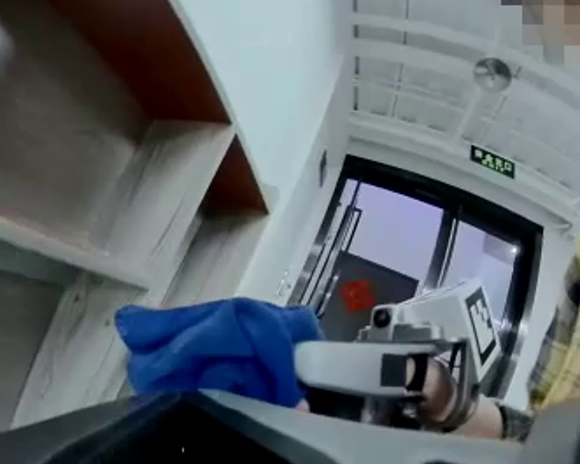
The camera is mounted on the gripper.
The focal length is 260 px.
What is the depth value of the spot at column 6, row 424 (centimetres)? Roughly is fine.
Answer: 16 cm
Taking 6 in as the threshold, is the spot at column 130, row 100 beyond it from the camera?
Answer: Yes
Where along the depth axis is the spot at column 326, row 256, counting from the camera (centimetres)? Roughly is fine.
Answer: 262 cm
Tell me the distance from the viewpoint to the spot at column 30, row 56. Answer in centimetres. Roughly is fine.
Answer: 15 cm
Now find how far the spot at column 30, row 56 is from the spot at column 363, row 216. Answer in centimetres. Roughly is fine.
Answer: 289 cm
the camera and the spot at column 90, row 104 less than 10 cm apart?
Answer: No
